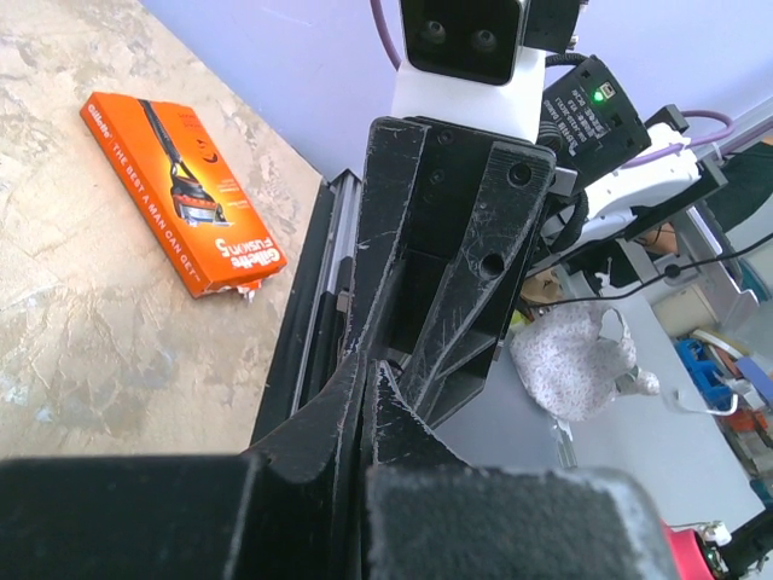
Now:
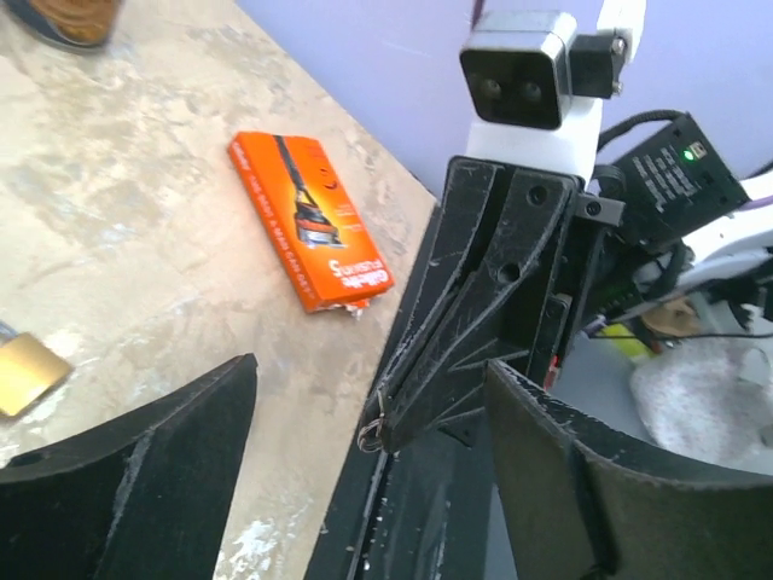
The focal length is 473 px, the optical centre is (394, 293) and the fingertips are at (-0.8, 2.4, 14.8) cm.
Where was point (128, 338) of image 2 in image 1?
out of view
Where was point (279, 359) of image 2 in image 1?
[165, 350]
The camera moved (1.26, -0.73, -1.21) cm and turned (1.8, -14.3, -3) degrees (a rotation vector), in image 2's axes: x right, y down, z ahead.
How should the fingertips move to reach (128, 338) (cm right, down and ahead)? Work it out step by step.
Match in image 1: out of view, so can't triangulate
Estimated depth ≈ 29.3 cm
Right of the camera ≈ -16.7 cm
Down from the camera ≈ 2.8 cm
From the fingertips = (right, down, depth) - fingertips = (-16.7, 2.8, 29.3) - (-0.8, 2.4, 14.8) = (-15.9, 0.4, 14.5) cm
Between the fingers? no
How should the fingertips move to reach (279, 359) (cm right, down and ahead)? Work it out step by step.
Match in image 1: (165, 350)
Lens distortion: small, but the shift is too small to rely on once the turn is undone
Estimated depth ≈ 36.2 cm
Right of the camera = (x - centre x) · depth / focal length = (279 - 394) · 36.2 / 473 = -8.8 cm
Down from the camera = (y - centre y) · depth / focal length = (359 - 293) · 36.2 / 473 = 5.1 cm
From the fingertips = (right, down, depth) - fingertips = (-8.8, 5.1, 36.2) - (-0.8, 2.4, 14.8) = (-8.0, 2.7, 21.4) cm
Between the fingers? no
